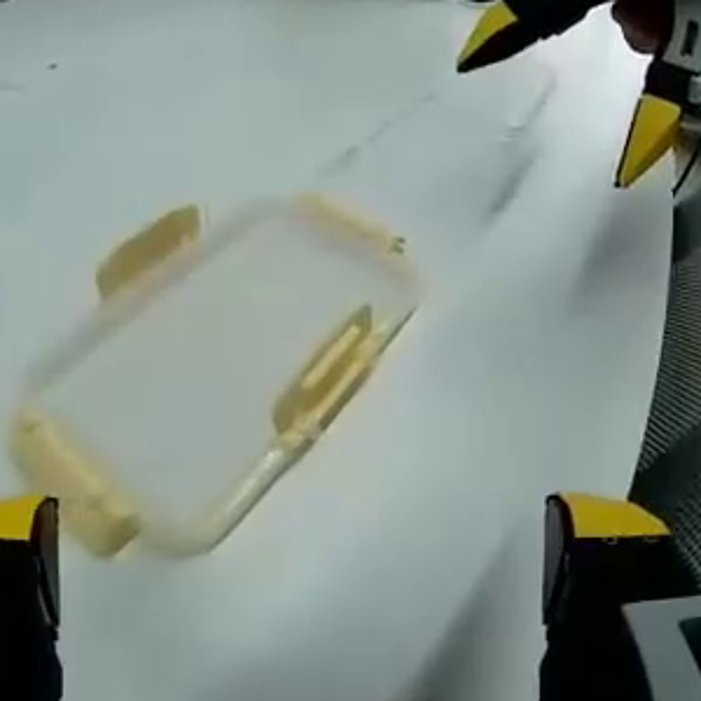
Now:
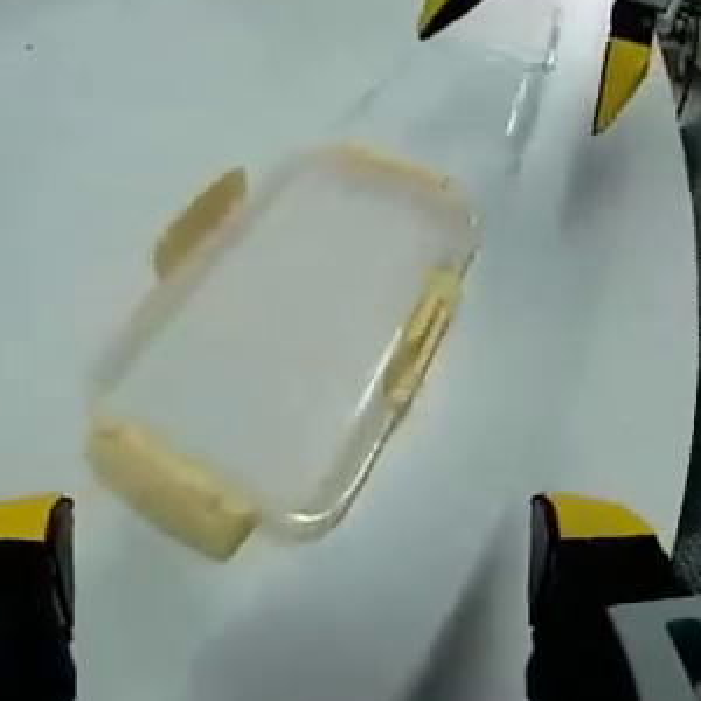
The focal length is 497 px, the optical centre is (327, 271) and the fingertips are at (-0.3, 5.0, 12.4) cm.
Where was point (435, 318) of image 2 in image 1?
[342, 370]
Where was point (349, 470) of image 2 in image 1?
[229, 500]
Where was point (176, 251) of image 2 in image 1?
[120, 275]
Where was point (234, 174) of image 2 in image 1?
[186, 210]
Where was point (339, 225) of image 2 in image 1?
[286, 272]
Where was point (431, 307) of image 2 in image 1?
[332, 359]
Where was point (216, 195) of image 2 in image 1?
[165, 228]
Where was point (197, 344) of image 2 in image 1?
[123, 363]
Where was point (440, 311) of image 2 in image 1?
[350, 364]
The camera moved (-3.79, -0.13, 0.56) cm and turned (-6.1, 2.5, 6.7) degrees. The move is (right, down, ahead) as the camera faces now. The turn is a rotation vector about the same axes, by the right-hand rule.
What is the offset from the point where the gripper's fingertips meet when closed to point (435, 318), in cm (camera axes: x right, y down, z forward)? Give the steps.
In image 1: (342, 370)
Lens distortion: small
Without the rotation = (342, 370) rotated by (6.1, -2.5, -6.7) degrees = (328, 315)
Disparity in x = 328 - 435 = -107 px
Pixels from centre = 328 - 327 = 1 px
Depth = (focal length × move right - pixels from centre × move ahead) / disparity = (497 × (-3.79) - 1 × 0.56) / (-107) = (-1883.63 - 0.56) / (-107) = -1884.19 / (-107) = 17.6 cm
Right of the camera = (x - centre x) × depth / focal length = (435 - 327) × 17.6 / 497 = 3.8 cm
Down from the camera = (y - centre y) × depth / focal length = (318 - 271) × 17.6 / 497 = 1.7 cm
Offset = (right, down, depth) - fingertips = (3.8, 1.7, 17.6) - (-0.3, 5.0, 12.4) = (4.1, -3.3, 5.2) cm
Between the fingers? no
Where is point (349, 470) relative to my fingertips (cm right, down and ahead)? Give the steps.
In image 1: (229, 500)
Lens distortion: large, but it has little effect on this depth
Without the rotation = (229, 500) rotated by (6.1, -2.5, -6.7) degrees = (235, 451)
Disparity in x = 235 - 349 = -114 px
Pixels from centre = 235 - 327 = -92 px
Depth = (focal length × move right - pixels from centre × move ahead) / disparity = (497 × (-3.79) - (-92) × 0.56) / (-114) = (-1883.63 - (-51.52)) / (-114) = -1832.11 / (-114) = 16.1 cm
Right of the camera ≈ 0.8 cm
Down from the camera ≈ 6.8 cm
Offset = (right, down, depth) - fingertips = (0.8, 6.8, 16.1) - (-0.3, 5.0, 12.4) = (1.1, 1.8, 3.7) cm
Between the fingers? no
